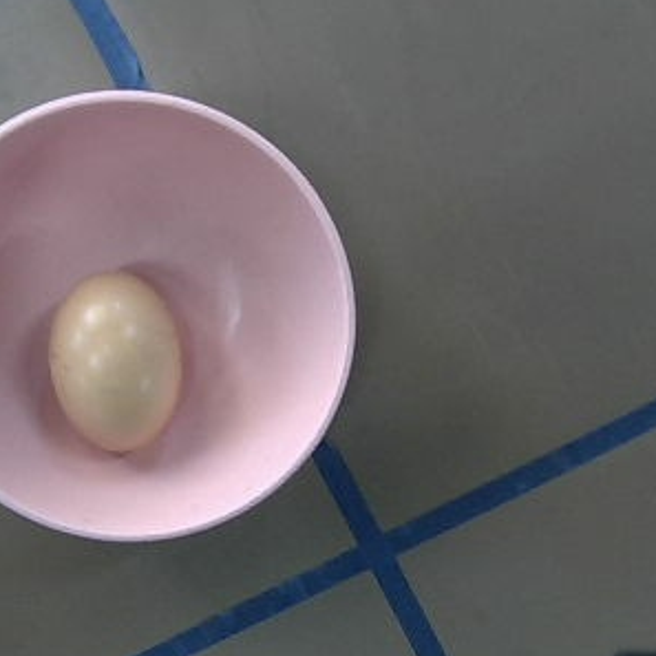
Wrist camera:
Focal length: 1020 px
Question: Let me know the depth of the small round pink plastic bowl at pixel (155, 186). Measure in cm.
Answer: 33.8cm

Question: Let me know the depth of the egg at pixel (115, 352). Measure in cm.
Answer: 32.2cm

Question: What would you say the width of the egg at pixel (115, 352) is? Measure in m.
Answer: 0.042m

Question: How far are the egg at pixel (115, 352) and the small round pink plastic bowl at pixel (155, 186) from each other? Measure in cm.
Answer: 5.8cm

